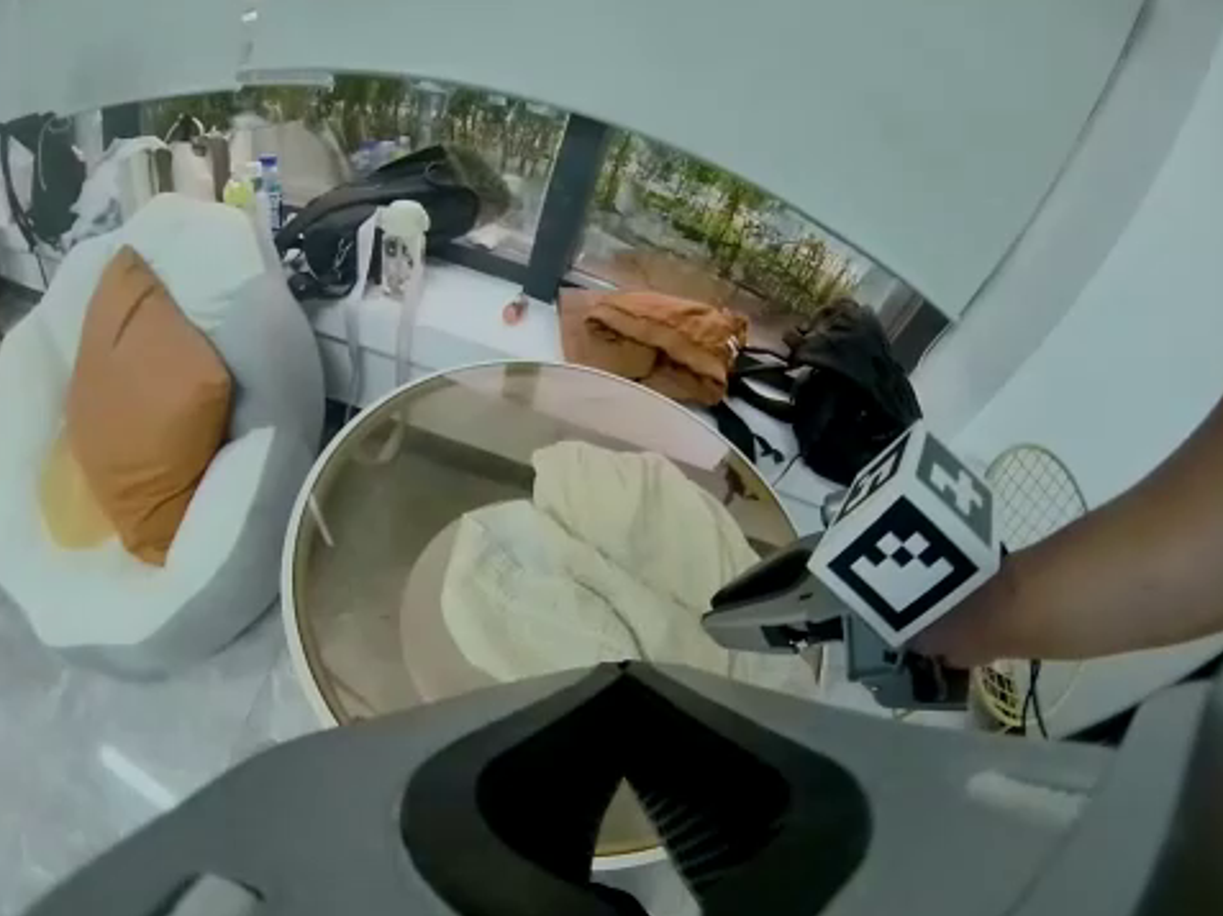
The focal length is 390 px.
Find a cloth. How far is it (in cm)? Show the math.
Location: (673, 345)
Endpoints: (559, 319), (731, 361)
Apparent size = sqrt((731 - 559)^2 + (361 - 319)^2) = 177 px
Actual size: about 35.1 cm
Distance = focal length * actual size / apparent size = 390 * 35.1 / 177 = 77.3 cm
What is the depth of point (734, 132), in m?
0.540
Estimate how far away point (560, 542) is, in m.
0.352
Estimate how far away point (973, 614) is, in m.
0.161
